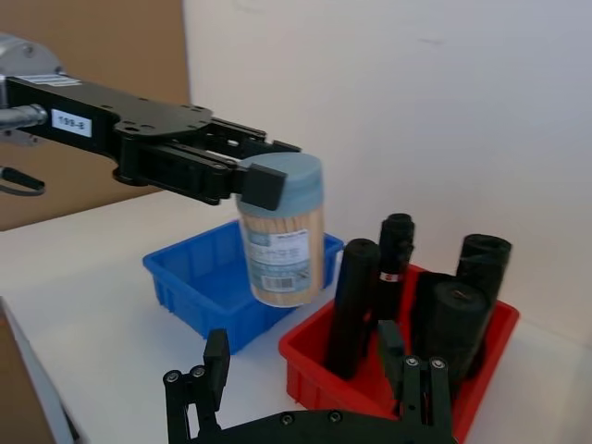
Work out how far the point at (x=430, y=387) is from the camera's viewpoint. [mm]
The depth is 135 mm.

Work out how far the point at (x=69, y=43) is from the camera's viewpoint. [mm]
The depth is 662 mm.

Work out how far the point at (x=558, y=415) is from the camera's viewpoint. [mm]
The depth is 381 mm.

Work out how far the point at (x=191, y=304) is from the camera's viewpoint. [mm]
The depth is 431 mm.

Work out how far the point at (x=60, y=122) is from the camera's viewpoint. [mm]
The depth is 182 mm.

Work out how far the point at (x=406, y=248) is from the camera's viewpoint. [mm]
The depth is 417 mm.

